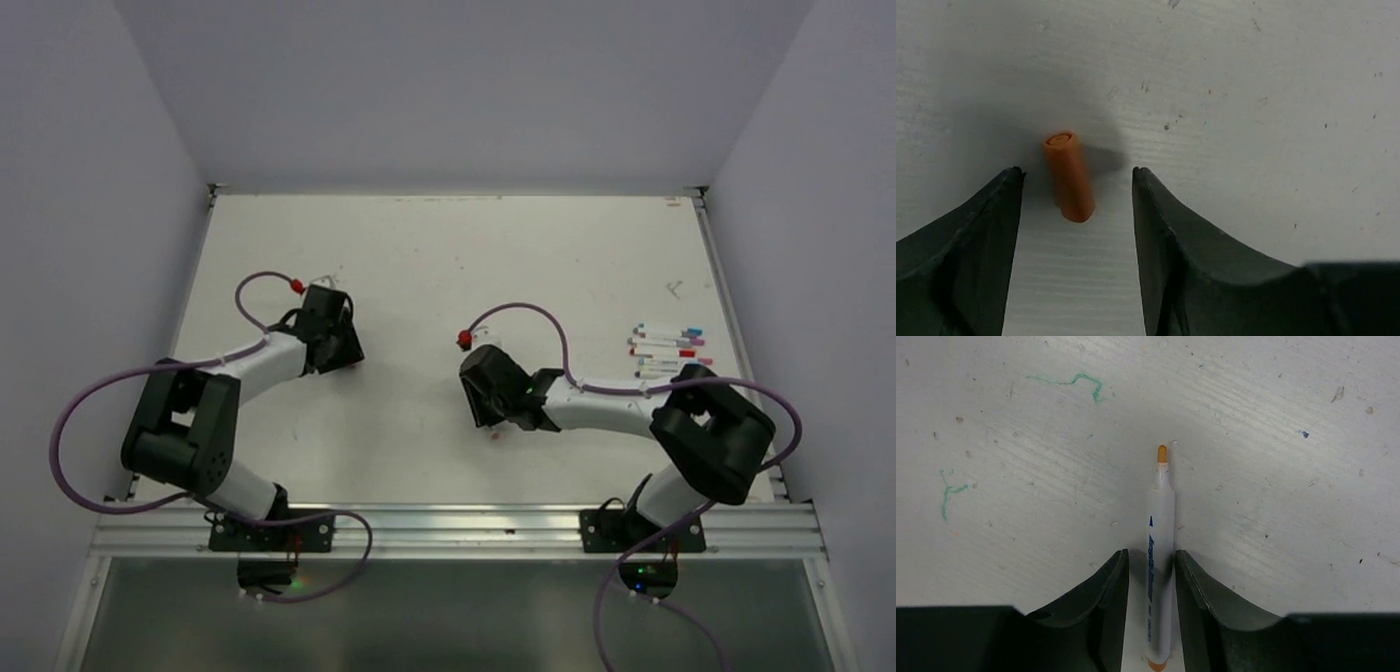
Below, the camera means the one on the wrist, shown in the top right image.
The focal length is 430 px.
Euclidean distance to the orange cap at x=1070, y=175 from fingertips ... 4 millimeters
